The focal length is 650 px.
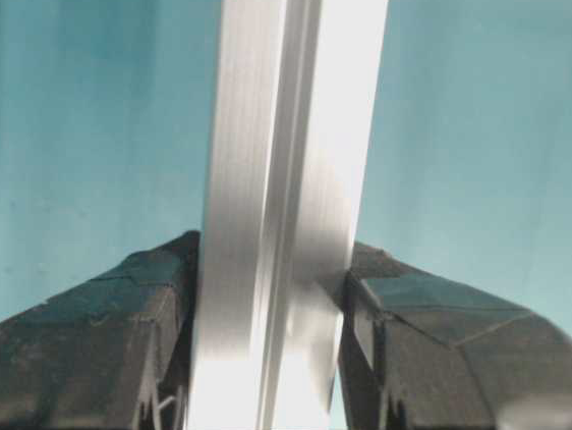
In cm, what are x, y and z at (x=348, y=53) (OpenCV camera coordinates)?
(1.1, -2.9, 11.8)

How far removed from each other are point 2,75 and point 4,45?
0.055 feet

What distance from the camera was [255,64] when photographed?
4.64 inches

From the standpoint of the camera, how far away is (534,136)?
378 millimetres

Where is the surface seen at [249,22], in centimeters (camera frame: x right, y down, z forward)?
(-0.6, -3.4, 11.6)

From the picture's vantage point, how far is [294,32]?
0.387 feet

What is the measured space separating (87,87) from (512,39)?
0.24 m

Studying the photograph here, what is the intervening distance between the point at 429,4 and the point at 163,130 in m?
0.16

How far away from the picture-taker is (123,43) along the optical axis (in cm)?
36.2

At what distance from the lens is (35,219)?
37.6cm

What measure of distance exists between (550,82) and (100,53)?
0.26 metres

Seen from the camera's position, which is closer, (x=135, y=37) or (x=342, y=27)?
(x=342, y=27)

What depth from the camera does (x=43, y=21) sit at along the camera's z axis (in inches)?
13.83

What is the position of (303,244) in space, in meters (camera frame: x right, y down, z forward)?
(0.003, 0.006, 0.125)

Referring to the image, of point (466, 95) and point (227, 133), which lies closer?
point (227, 133)

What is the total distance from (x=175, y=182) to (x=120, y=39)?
0.09m

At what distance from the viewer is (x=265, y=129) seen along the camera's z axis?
12.1 cm

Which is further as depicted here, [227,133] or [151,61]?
[151,61]

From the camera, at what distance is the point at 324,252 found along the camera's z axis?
126 millimetres

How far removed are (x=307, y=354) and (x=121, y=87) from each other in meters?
0.28

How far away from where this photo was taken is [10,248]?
1.240ft
